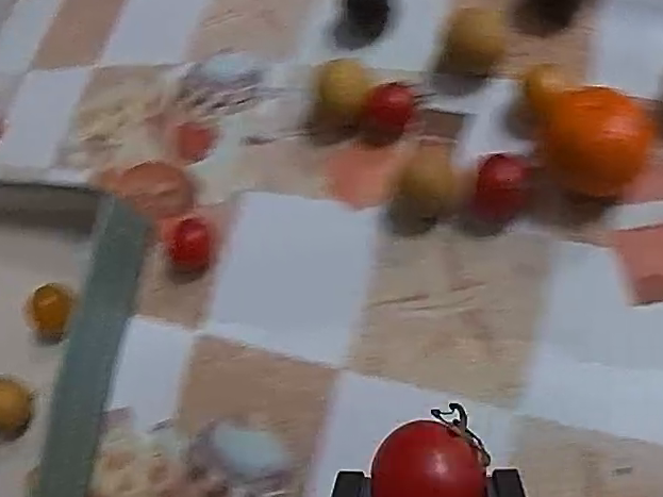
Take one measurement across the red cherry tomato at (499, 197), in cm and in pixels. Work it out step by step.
Real size ≈ 2.4 cm
Endpoints: (495, 222), (508, 155)
Size in pixels = √((508 - 495)² + (222 - 155)²) = 68 px
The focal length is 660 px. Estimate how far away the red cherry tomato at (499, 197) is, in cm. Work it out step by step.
Depth = focal length · real size / size in pixels = 660 · 2.4 / 68 = 23.3 cm
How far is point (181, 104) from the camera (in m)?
0.287
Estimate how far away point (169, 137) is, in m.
0.284
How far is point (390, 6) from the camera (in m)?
0.254
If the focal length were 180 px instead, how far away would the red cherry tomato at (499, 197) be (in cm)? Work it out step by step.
Depth = focal length · real size / size in pixels = 180 · 2.4 / 68 = 6.4 cm
